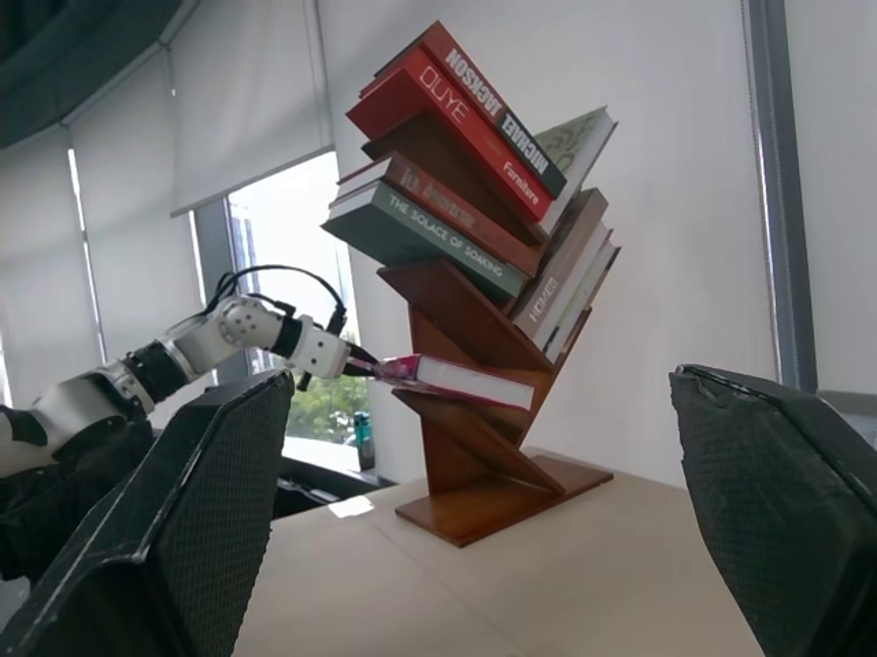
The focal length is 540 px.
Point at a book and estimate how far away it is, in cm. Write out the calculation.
Position in the image: (461, 377)
Edge pixels: (377, 365), (533, 394)
Apparent size = √((533 - 377)² + (394 - 365)²) = 159 px
Actual size ≈ 17.9 cm
Depth = focal length · actual size / apparent size = 540 · 17.9 / 159 = 60.8 cm
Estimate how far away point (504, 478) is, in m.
0.803
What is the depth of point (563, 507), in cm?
69.7
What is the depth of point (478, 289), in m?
0.617
